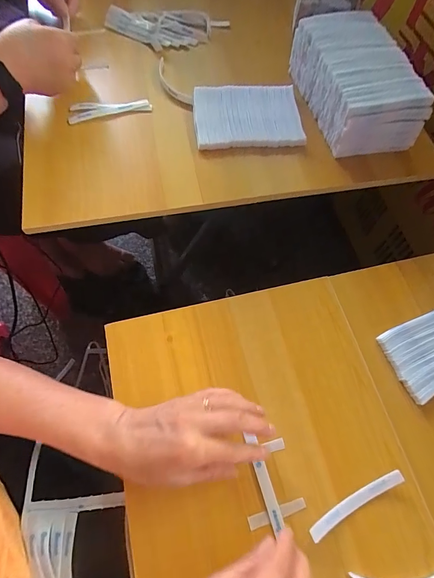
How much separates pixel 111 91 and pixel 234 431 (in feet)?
1.890

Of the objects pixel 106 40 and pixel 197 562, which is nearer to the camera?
pixel 197 562

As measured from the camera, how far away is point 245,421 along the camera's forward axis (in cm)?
31.3

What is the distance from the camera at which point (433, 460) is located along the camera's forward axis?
0.365m

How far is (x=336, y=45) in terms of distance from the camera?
0.474 metres

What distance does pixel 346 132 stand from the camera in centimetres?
44.7

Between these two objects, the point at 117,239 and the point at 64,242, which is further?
the point at 117,239

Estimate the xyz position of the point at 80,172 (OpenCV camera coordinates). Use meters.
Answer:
(-0.225, -0.192, 0.563)

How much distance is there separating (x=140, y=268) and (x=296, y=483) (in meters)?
0.773

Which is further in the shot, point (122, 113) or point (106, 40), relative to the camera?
point (106, 40)

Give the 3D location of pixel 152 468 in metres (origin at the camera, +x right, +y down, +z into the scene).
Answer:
(-0.057, 0.158, 0.291)

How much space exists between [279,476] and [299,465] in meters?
0.025

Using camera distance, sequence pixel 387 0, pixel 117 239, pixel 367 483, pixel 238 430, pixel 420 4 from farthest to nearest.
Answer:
pixel 117 239, pixel 387 0, pixel 420 4, pixel 367 483, pixel 238 430

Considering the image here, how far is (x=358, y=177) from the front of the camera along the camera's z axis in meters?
0.477

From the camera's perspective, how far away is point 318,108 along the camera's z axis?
50.5 cm

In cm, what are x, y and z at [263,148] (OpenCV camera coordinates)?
(6.9, -20.5, 49.0)

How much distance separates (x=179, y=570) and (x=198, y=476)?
91 mm

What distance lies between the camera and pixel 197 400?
0.327 metres

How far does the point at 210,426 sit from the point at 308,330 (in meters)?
0.186

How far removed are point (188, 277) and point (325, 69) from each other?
646 mm

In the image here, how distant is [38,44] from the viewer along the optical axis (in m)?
0.479

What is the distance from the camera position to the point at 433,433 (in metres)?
0.375

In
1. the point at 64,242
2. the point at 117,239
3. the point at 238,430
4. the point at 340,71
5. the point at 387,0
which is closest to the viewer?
the point at 238,430
